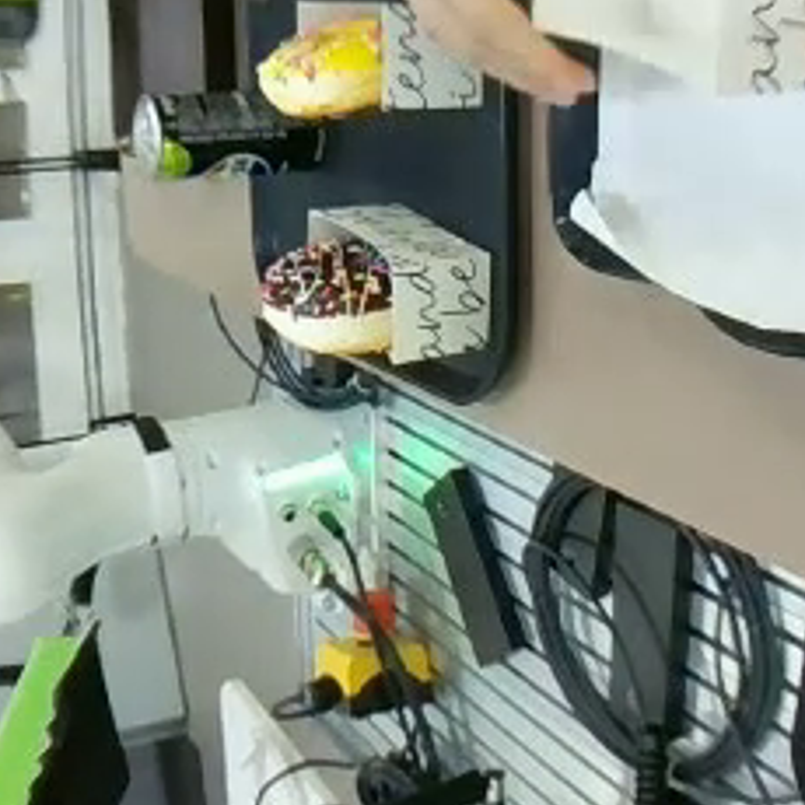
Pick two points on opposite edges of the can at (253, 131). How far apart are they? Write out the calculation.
Actual size ~ 12.0 cm
Edge pixels: (130, 137), (323, 129)
Size in pixels = sqrt((323 - 130)**2 + (137 - 129)**2) = 193 px
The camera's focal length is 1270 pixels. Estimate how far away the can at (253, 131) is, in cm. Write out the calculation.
Distance = focal length * actual size / size in pixels = 1270 * 12.0 / 193 = 79.0 cm
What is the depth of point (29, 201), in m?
4.504
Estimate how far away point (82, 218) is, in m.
4.598
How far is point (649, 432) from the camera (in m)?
0.535
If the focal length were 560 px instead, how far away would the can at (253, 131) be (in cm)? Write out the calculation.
Distance = focal length * actual size / size in pixels = 560 * 12.0 / 193 = 34.8 cm
